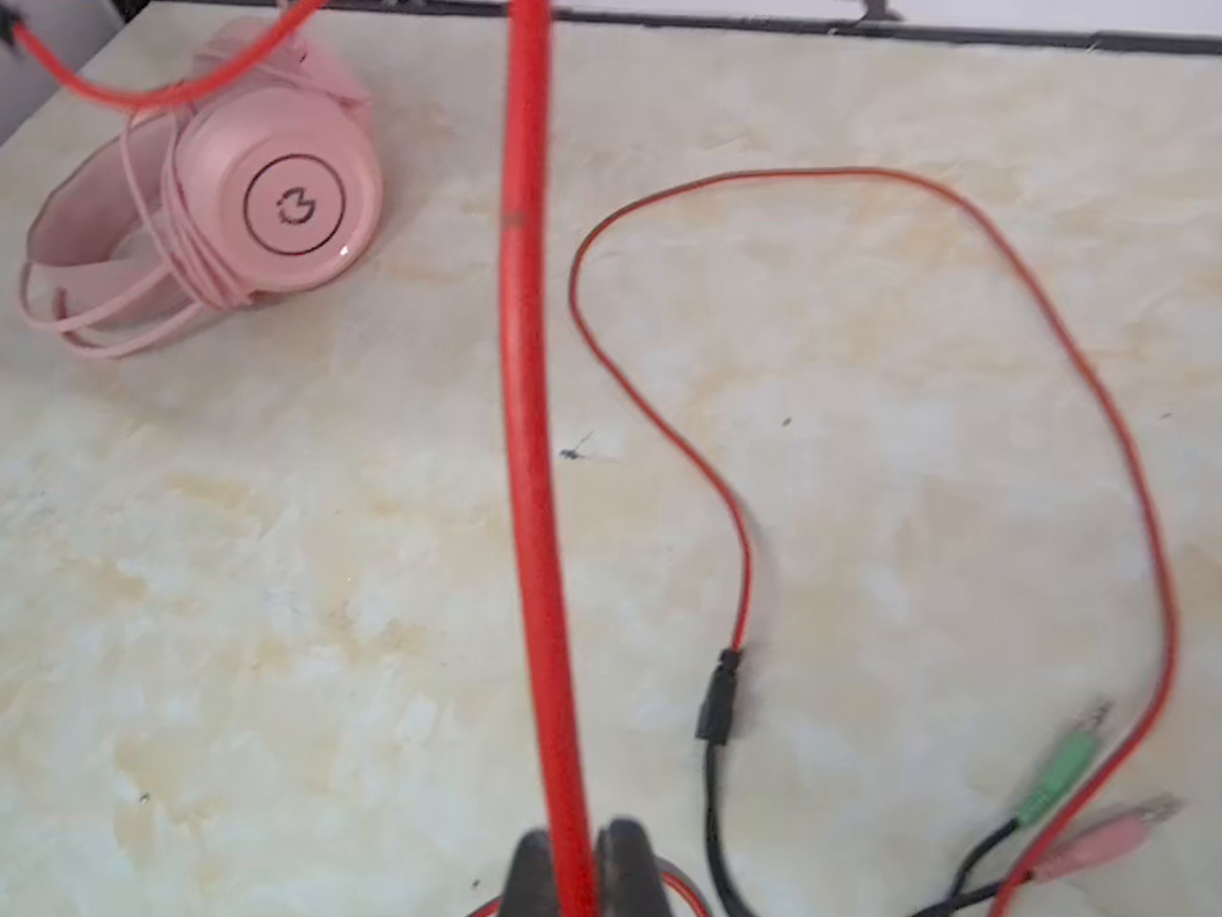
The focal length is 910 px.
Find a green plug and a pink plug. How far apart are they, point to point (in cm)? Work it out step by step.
Green plug: pixel (1074, 748), depth: about 28.4 cm
Pink plug: pixel (1111, 839), depth: about 26.9 cm
Gap across the image: about 1.9 cm
Depth gap = 28.4 - 26.9 = 1.5 cm
Straight-line distance = sqrt(gap across the image^2 + depth gap^2) = sqrt(1.9^2 + 1.5^2) = 2.4 cm
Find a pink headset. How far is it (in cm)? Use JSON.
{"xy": [225, 205], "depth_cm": 44.4}
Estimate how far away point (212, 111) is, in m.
0.45
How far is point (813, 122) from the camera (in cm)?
49.1
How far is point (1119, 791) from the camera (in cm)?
27.9
